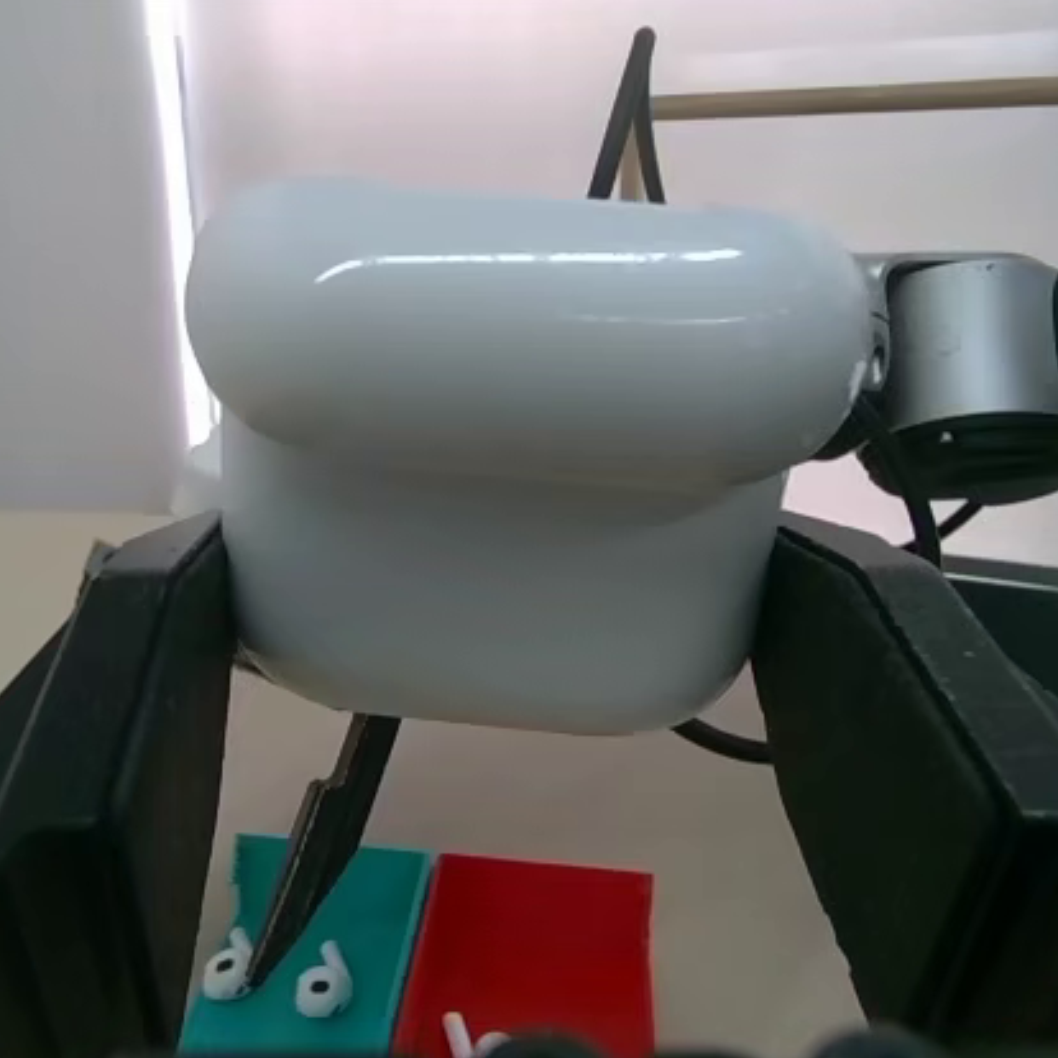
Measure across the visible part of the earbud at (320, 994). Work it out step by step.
True span: about 1.9 cm
Edges: (307, 1015), (344, 959)
Apparent span = sqrt((344 - 307)^2 + (1015 - 959)^2) = 67 px
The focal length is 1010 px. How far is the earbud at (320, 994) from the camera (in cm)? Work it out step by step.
Depth = focal length * true span / apparent span = 1010 * 1.9 / 67 = 28.6 cm
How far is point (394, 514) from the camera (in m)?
0.087
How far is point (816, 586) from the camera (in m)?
0.085
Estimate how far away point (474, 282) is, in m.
0.073
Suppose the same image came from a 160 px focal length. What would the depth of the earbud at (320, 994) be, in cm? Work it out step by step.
Depth = focal length * true span / apparent span = 160 * 1.9 / 67 = 4.5 cm
